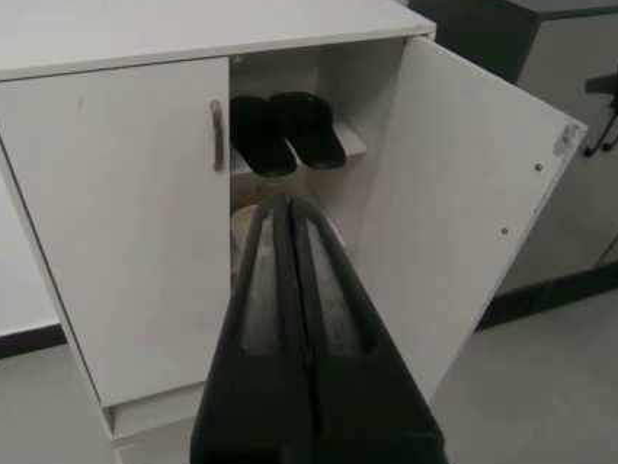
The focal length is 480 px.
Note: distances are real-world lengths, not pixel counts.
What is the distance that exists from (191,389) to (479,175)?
818mm

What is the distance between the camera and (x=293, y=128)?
2.809 feet

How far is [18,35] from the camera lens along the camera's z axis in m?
0.517

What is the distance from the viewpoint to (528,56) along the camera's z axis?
0.772m

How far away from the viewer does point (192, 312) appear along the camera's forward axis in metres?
0.836

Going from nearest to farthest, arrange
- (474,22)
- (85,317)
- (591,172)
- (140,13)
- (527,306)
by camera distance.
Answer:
(140,13)
(85,317)
(474,22)
(591,172)
(527,306)

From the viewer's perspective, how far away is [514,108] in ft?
1.875

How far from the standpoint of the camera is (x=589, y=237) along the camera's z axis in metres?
1.283

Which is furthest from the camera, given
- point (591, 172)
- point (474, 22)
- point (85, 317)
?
point (591, 172)

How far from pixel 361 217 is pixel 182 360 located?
1.465ft

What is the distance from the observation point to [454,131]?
65.9 centimetres

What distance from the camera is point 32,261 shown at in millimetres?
980

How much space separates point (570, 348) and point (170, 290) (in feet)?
3.787

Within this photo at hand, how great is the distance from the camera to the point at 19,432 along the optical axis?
3.319ft

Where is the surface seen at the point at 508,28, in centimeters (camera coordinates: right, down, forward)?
(30.6, -31.6, 78.0)

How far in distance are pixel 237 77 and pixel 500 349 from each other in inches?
39.57

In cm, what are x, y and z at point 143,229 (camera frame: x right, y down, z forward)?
(-24.0, -0.4, 66.7)

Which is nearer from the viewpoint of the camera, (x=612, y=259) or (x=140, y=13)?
(x=140, y=13)

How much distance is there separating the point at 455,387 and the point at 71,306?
963 millimetres

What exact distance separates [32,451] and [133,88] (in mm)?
904

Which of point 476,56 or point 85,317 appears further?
point 476,56

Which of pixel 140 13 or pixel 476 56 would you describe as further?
pixel 476 56

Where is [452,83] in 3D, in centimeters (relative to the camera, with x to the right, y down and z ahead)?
(18.3, -19.1, 64.0)
